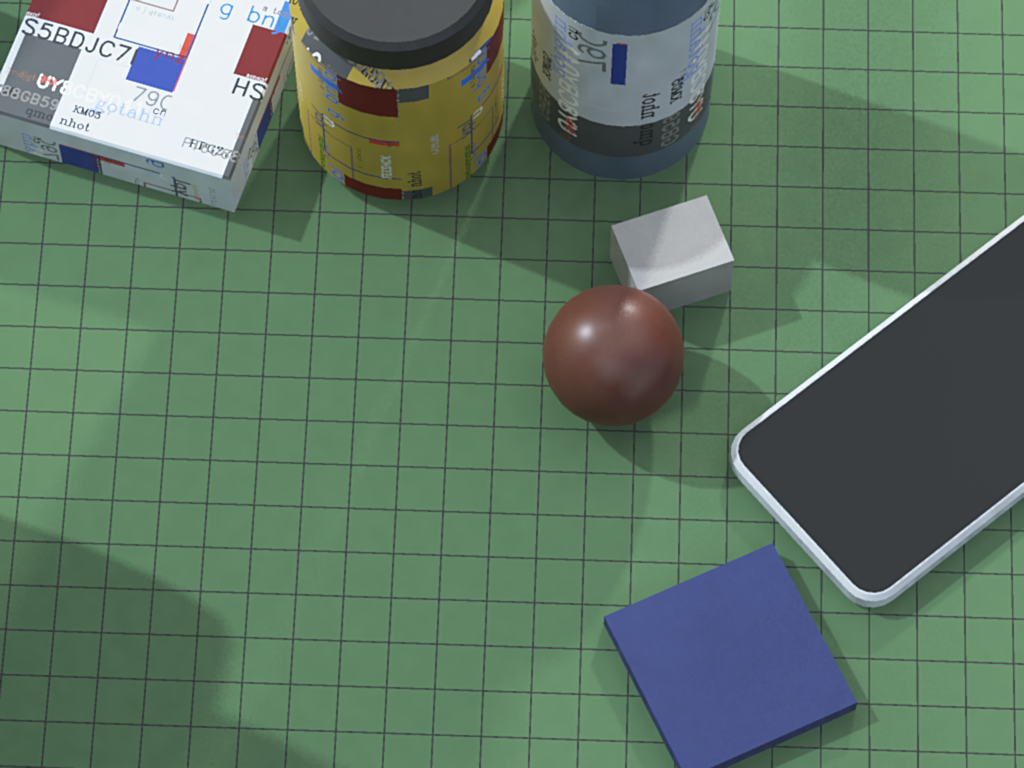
Prompt: Checking: how far is the block @ 674,254 from my camera right now?
Response: 123 centimeters

Prompt: How far does the camera sit from the tile @ 730,662?
Response: 119 centimeters

Prompt: Estimate the distance from the camera to the point at 856,239.
Response: 125 centimeters

Prompt: Where along the depth axis is the ball @ 613,355, counting from the camera?
Response: 119 centimeters

Prompt: Depth estimate for the point at 209,610, please.
Response: 120 centimeters

Prompt: Camera distance of the point at 348,123?
Response: 121 centimeters

Prompt: What's the camera's distance to the point at 238,15?
Response: 126 centimeters

